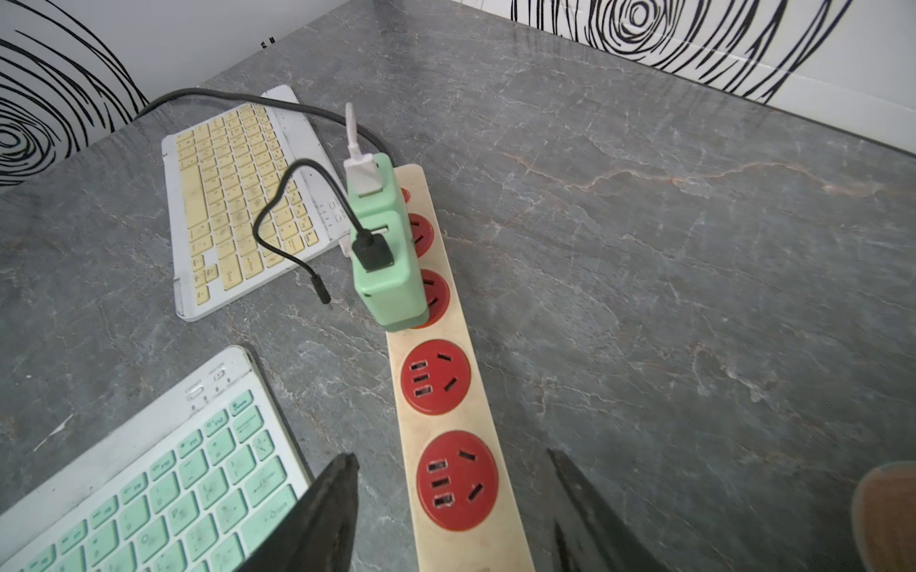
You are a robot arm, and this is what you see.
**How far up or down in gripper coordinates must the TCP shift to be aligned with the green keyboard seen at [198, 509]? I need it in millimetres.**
92 millimetres down

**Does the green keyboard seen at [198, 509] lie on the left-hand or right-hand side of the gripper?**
Left

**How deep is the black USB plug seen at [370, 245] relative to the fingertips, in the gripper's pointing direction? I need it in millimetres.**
Approximately 63 millimetres

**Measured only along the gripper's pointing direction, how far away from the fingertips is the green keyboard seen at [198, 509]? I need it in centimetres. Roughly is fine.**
Approximately 4 centimetres

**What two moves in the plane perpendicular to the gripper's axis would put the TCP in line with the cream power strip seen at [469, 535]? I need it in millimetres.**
8 millimetres right, then 59 millimetres down

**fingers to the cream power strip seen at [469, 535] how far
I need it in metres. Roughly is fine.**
Approximately 0.06 metres

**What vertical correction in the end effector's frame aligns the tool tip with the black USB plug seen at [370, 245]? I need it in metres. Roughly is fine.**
0.04 metres up

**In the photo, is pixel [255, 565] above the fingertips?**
No

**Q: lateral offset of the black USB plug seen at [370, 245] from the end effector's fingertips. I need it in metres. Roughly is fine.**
0.03 metres left

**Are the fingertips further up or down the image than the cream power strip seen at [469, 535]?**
Up

